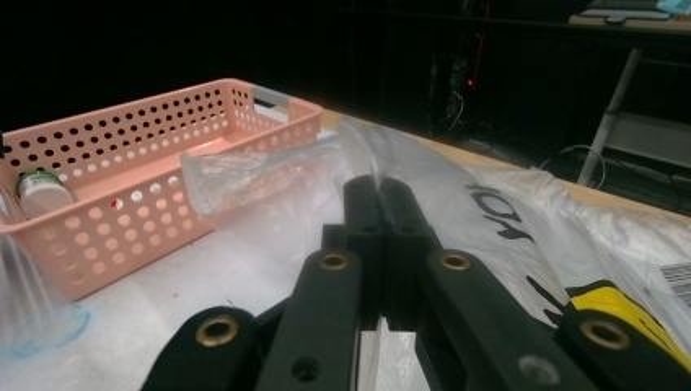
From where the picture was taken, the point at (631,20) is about 916 mm away.
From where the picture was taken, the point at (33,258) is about 245 mm away.
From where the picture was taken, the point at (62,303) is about 278 mm away.
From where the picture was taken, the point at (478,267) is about 69 mm away.
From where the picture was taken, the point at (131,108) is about 430 mm away.
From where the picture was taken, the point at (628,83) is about 1270 mm away.
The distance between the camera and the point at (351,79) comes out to 1524 mm.
